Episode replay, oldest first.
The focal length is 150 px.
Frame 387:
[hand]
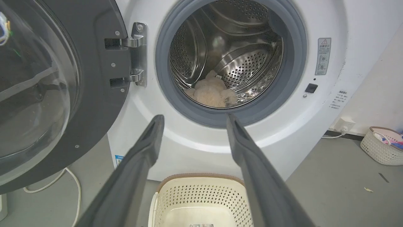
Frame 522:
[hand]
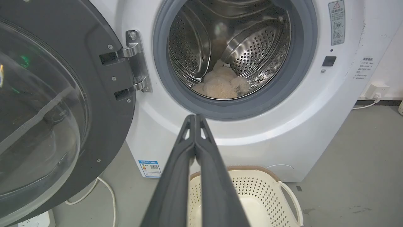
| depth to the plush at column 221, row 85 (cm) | 52.6 |
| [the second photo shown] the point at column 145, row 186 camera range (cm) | 60.6 |
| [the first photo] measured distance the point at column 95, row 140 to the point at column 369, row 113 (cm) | 150.2 |
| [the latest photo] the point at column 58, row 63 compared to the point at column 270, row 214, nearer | point at column 58, row 63 |
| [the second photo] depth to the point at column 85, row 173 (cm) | 33.6 |
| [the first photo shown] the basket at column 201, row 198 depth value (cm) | 54.2 |
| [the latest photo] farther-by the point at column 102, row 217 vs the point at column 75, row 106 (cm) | 27.6 |
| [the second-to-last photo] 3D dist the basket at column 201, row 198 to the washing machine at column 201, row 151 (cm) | 20.2 |
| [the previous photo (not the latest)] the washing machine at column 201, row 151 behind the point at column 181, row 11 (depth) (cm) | 17.1 |
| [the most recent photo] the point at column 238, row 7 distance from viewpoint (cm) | 58.1 |
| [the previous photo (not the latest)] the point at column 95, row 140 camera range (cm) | 34.1 |
